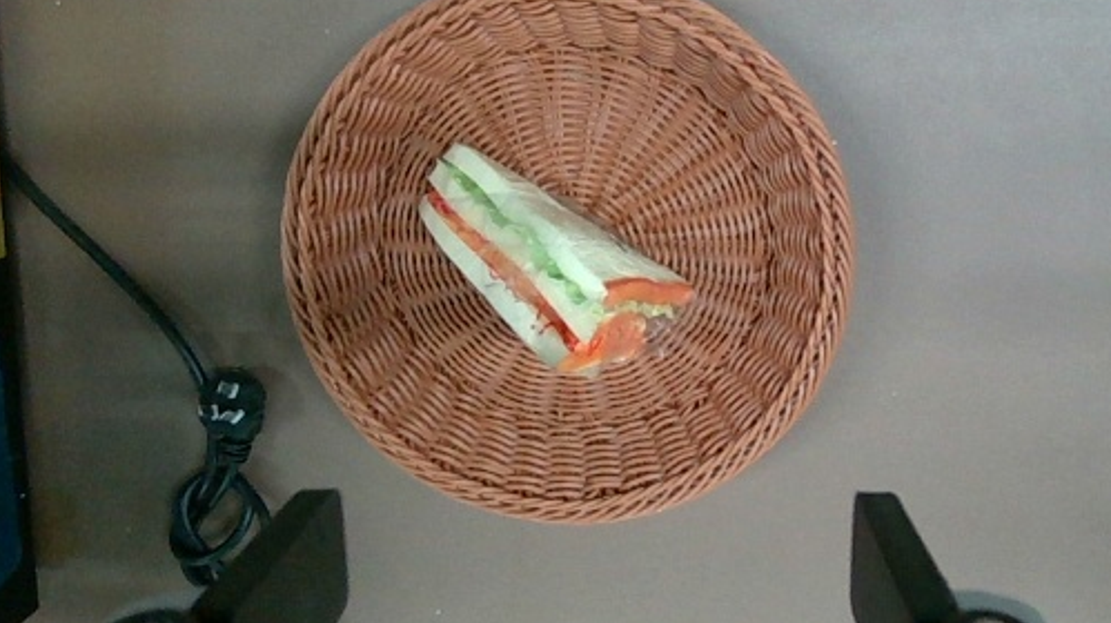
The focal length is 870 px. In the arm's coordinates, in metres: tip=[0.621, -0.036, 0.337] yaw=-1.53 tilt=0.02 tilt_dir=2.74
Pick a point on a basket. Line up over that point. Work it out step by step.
Basket: at (352, 328)
Where the gripper would land: (649, 215)
Gap right in the picture ≈ -0.161 m
Gap up in the picture ≈ -0.057 m
Picture right, in the arm's axes = (cos(yaw), sin(yaw)) = (cos(-1.53), sin(-1.53)) = (0.041, -0.999)
Picture up, in the arm's axes = (-sin(yaw), cos(yaw)) = (0.999, 0.041)
Move = gap right × picture right + gap up × picture up = -0.161 × (0.041, -0.999) + (-0.057) × (0.999, 0.041) = (-0.064, 0.159) m
Target = tip + move = (0.621, -0.036) + (-0.064, 0.159) = (0.557, 0.123) m
Distance to move = √((-0.064)² + 0.159²) = 0.171 m
Already lined up (within 0.02 m)? 0.171 ≥ 0.02, so no
